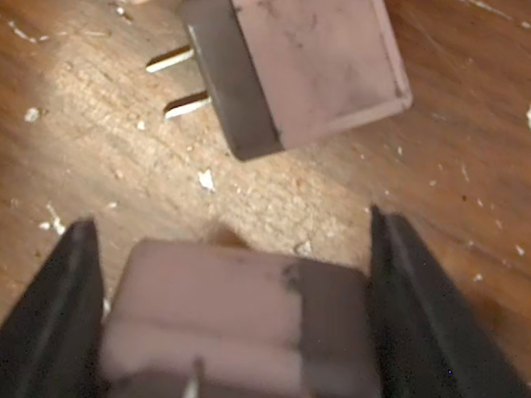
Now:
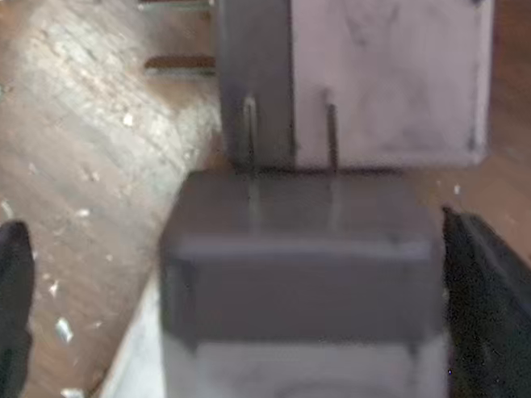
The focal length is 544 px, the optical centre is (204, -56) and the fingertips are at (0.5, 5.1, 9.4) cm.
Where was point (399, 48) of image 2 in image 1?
[325, 42]
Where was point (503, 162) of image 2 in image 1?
[431, 124]
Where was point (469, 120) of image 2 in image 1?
[390, 75]
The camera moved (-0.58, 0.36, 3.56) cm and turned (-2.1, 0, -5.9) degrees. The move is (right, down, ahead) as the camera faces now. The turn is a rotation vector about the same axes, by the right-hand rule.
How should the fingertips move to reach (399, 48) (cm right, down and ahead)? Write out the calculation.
Match in image 1: (325, 42)
Lens distortion: small
Without the rotation = (325, 42) rotated by (2.1, 0, 5.9) degrees = (315, 33)
Parallax in x = 315 − 399 = -84 px
Pixels from centre = 315 − 204 = 111 px
Depth = (focal length × move right − pixels from centre × move ahead) / parallax = (544 × (-0.58) − 111 × 3.56) / (-84) = (-315.52 − 395.16) / (-84) = -710.68 / (-84) = 8.5 cm
Right of the camera = (x − centre x) × depth / focal length = (399 − 204) × 8.5 / 544 = 3.0 cm
Down from the camera = (y − centre y) × depth / focal length = (48 − (-56)) × 8.5 / 544 = 1.6 cm
Offset = (right, down, depth) − fingertips = (3.0, 1.6, 8.5) − (0.5, 5.1, 9.4) = (2.5, -3.5, -0.9) cm
Between the fingers? no
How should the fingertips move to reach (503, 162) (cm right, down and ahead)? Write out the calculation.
Match in image 1: (431, 124)
Lens distortion: small
Without the rotation = (431, 124) rotated by (2.1, 0, 5.9) degrees = (410, 124)
Parallax in x = 410 − 503 = -93 px
Pixels from centre = 410 − 204 = 206 px
Depth = (focal length × move right − pixels from centre × move ahead) / parallax = (544 × (-0.58) − 206 × 3.56) / (-93) = (-315.52 − 733.36) / (-93) = -1048.88 / (-93) = 11.3 cm
Right of the camera ≈ 6.2 cm
Down from the camera ≈ 4.2 cm
Offset = (right, down, depth) − fingertips = (6.2, 4.2, 11.3) − (0.5, 5.1, 9.4) = (5.7, -0.9, 1.9) cm
Between the fingers? no
